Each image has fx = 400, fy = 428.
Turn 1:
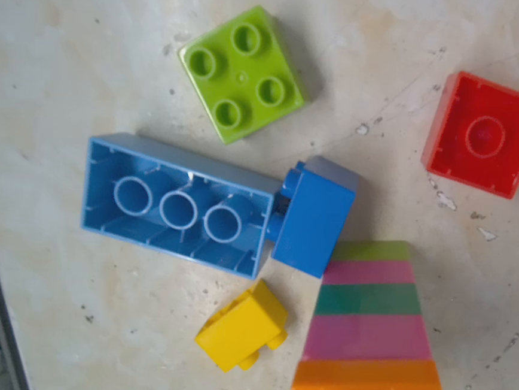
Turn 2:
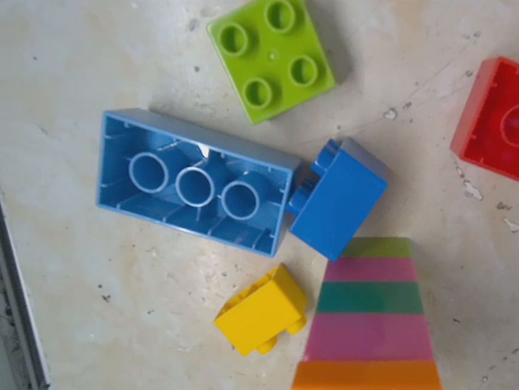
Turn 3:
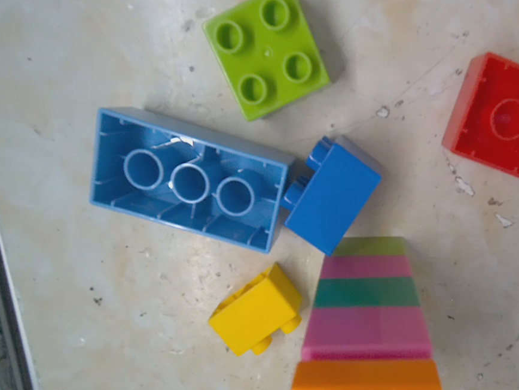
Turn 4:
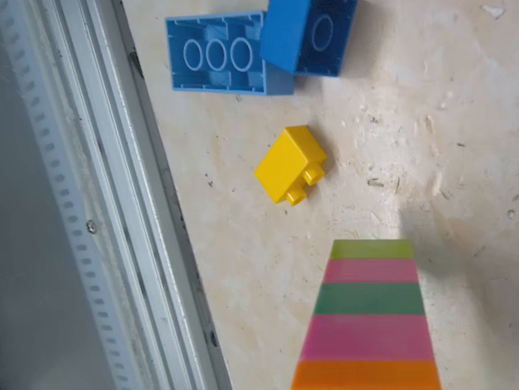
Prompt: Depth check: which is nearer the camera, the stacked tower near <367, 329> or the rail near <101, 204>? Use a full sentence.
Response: Weighing the stacked tower near <367, 329> against the rail near <101, 204> for camera distance, the nearer is the stacked tower.

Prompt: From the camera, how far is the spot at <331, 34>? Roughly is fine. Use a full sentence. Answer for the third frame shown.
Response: Judging by eye, the spot at <331, 34> is 6 inches from the camera.

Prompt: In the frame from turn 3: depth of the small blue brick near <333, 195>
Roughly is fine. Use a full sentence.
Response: Relative to the camera, the small blue brick near <333, 195> sits at a depth of 5 inches.

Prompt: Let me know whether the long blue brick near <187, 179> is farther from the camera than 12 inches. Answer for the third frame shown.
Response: No

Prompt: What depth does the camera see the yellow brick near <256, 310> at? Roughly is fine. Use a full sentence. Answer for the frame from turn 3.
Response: The depth of the yellow brick near <256, 310> is 7 inches.

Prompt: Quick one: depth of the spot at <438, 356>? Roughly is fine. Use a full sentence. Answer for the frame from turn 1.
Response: The spot at <438, 356> sits 6 inches from the camera.

